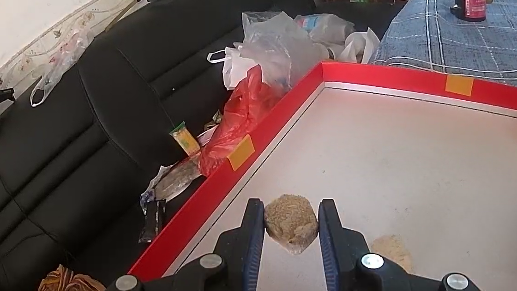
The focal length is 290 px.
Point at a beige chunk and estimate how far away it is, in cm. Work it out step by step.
Location: (292, 224)
Opposite edges: (271, 201), (313, 241)
Size in the image = √((313 - 271)² + (241 - 201)²) = 58 px
Real size ≈ 2.4 cm
Distance = focal length × real size / size in the image = 290 × 2.4 / 58 = 12.0 cm
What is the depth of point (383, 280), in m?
0.065
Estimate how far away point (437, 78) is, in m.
0.220
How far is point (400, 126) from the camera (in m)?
0.214
